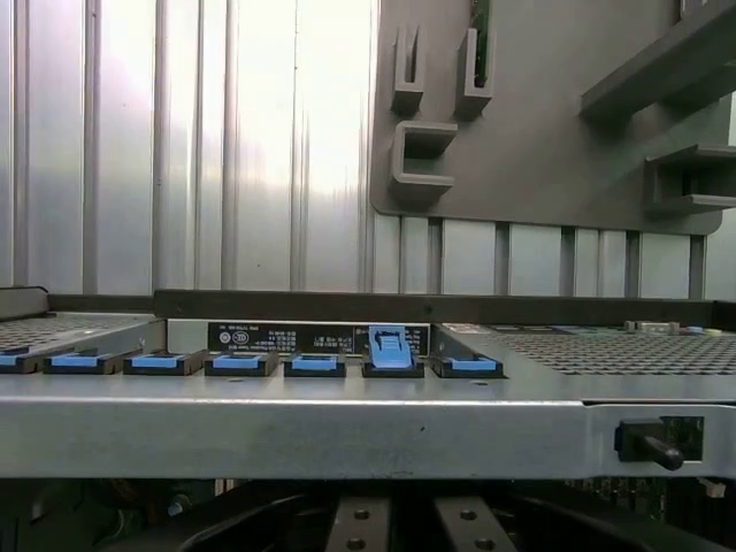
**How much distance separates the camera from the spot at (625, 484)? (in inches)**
around 9.7 in

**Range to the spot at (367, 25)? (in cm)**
around 26.1 cm

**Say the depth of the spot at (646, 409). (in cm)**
around 9.7 cm

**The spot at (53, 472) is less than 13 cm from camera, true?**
yes

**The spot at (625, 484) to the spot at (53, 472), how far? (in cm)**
around 26.8 cm

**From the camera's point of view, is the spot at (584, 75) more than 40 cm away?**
no

